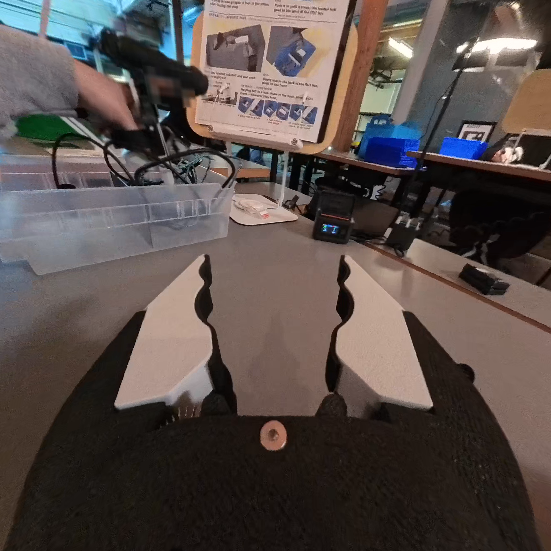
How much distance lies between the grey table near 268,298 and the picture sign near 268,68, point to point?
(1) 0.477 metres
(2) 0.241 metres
(1)
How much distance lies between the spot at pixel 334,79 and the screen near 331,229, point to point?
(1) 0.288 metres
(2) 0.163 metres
(1)
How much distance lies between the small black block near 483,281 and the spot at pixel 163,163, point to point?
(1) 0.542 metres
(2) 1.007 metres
(1)
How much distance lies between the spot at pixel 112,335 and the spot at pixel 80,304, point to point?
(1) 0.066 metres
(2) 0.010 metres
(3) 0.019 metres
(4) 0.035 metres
(1)
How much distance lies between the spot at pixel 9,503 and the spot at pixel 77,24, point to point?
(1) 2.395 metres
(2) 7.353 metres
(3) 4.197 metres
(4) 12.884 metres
(2)
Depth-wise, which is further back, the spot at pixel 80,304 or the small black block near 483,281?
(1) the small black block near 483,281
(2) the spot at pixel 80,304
(1)
